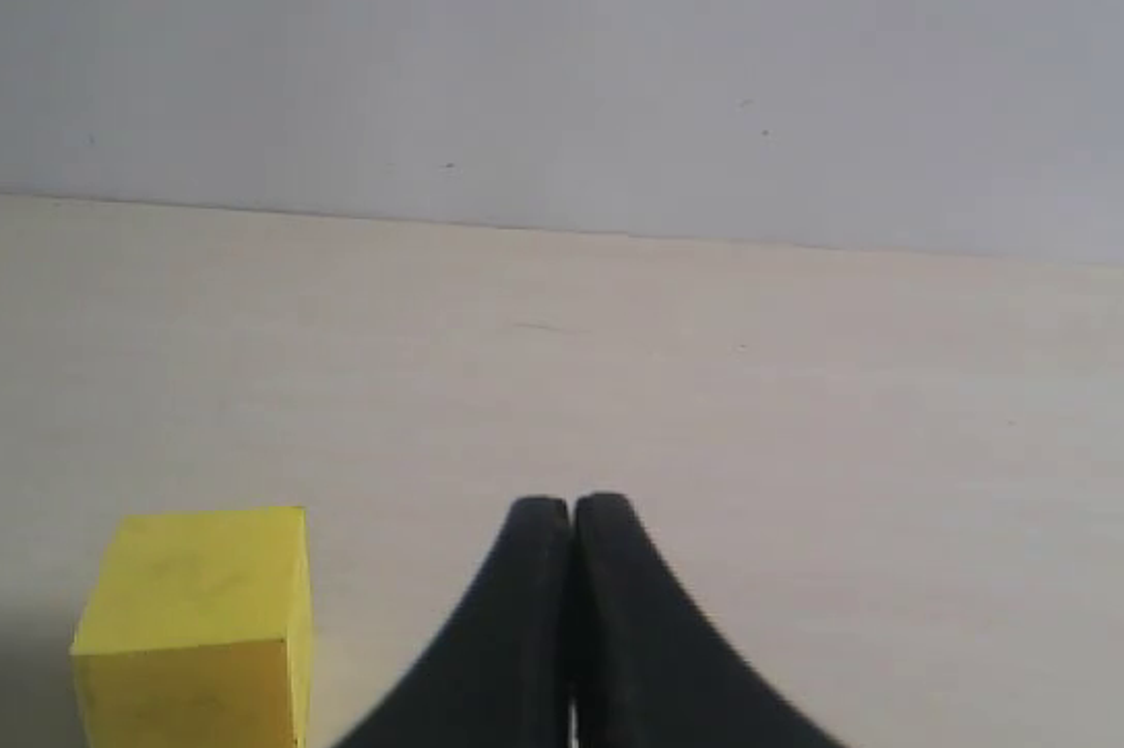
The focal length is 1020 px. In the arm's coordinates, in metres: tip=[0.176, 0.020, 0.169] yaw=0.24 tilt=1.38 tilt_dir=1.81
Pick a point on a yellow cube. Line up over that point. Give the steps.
Yellow cube: at (193, 649)
Going straight down, the gripper lands: below the picture
Gap right in the picture ≈ -0.093 m
Gap up in the picture ≈ 0.101 m
Picture right, in the arm's axes = (cos(yaw), sin(yaw)) = (cos(0.24), sin(0.24)) = (0.971, 0.238)
Picture up, in the arm's axes = (-sin(yaw), cos(yaw)) = (-0.238, 0.971)
Move = gap right · picture right + gap up · picture up = -0.093 · (0.971, 0.238) + 0.101 · (-0.238, 0.971) = (-0.114, 0.076) m
Goal = tip + move = (0.176, 0.020) + (-0.114, 0.076) = (0.062, 0.096) m
Distance to move = √((-0.114)² + 0.076²) = 0.137 m
Lined up to begin with (within 0.02 m)? 0.137 ≥ 0.02, so no
